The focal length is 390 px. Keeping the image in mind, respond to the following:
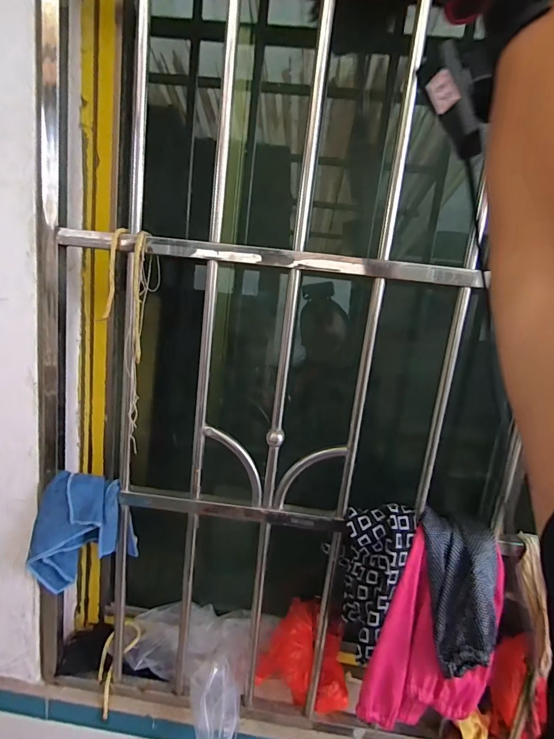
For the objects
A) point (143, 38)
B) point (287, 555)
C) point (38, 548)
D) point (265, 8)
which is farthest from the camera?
point (287, 555)

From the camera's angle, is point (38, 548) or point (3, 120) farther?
point (38, 548)

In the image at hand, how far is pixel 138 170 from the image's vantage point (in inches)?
20.09

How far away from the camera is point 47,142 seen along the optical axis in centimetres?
52.3

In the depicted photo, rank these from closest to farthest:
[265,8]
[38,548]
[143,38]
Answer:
[143,38]
[38,548]
[265,8]

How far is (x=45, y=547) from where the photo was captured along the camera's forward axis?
0.577 meters

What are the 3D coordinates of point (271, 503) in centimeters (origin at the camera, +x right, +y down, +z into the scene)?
(-0.8, 20.3, 59.2)

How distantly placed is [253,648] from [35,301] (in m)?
0.638

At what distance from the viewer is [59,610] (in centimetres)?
65.3

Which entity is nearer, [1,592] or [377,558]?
[377,558]

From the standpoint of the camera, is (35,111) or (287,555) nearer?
(35,111)

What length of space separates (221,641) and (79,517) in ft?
1.133

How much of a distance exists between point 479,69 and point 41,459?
0.698 m

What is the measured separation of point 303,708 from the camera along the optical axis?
67.3cm

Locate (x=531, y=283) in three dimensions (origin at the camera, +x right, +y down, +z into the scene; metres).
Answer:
(0.133, -0.045, 0.204)

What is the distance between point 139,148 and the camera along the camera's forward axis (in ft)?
1.678

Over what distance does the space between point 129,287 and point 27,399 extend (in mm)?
235

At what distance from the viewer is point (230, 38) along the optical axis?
48.0 cm

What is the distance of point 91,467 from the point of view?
0.723 m

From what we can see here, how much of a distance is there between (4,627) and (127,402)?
0.472 metres

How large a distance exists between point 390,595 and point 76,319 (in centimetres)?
63.7

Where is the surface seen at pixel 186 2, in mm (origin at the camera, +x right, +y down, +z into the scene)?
(-149, -604, 645)

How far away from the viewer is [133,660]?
69.5 centimetres
